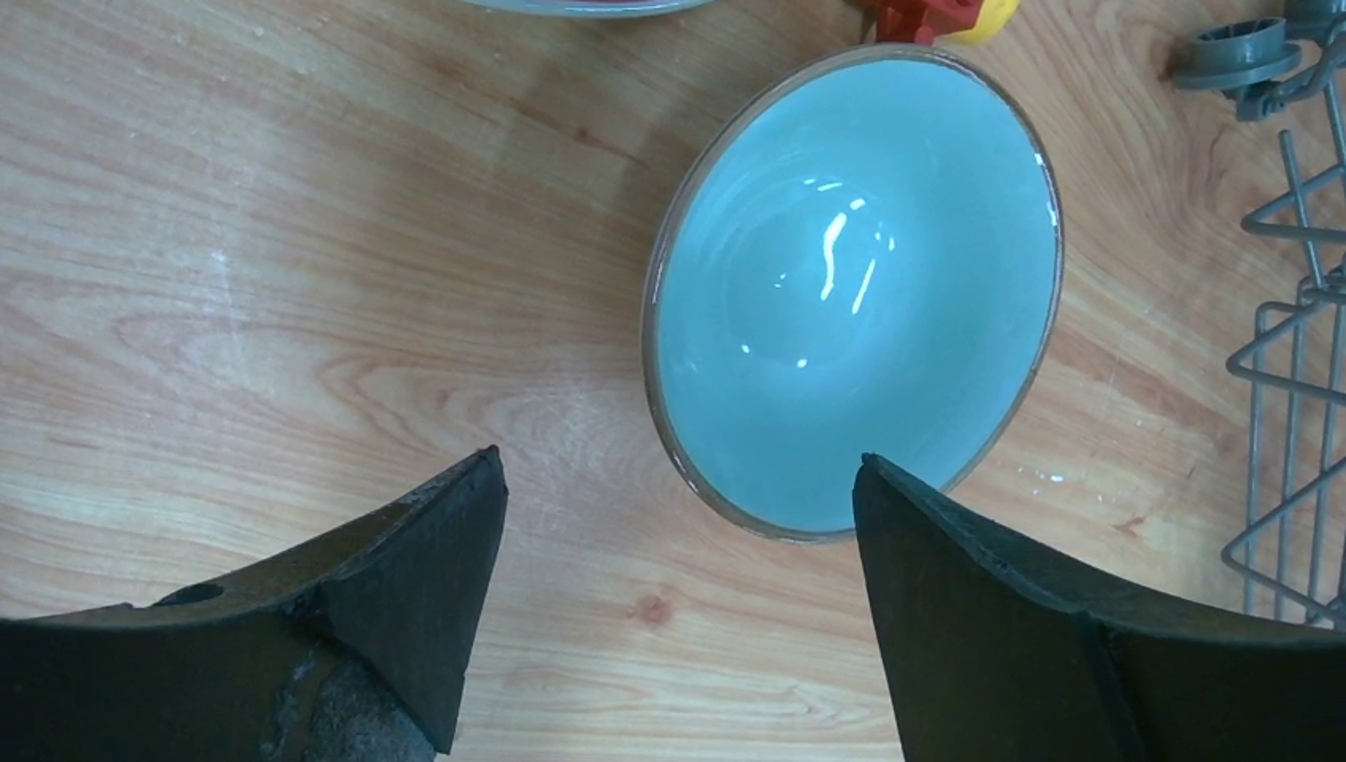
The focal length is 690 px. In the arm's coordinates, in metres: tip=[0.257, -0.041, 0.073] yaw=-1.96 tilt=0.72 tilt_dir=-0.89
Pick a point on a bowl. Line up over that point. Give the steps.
Bowl: at (853, 286)
Spot straight below the gripper: (673, 462)
Gap right in the picture ~ 0.067 m
Gap up in the picture ~ 0.033 m
Picture right, in the arm's axes = (cos(yaw), sin(yaw)) = (cos(-1.96), sin(-1.96)) = (-0.379, -0.925)
Picture up, in the arm's axes = (-sin(yaw), cos(yaw)) = (0.925, -0.379)
Move = gap right * picture right + gap up * picture up = 0.067 * (-0.379, -0.925) + 0.033 * (0.925, -0.379) = (0.005, -0.074) m
Target = tip + move = (0.257, -0.041) + (0.005, -0.074) = (0.262, -0.115) m
Length of the move = sqrt(0.005**2 + (-0.074)**2) = 0.074 m
Lined up already (within 0.02 m)? 0.074 >= 0.02, so no
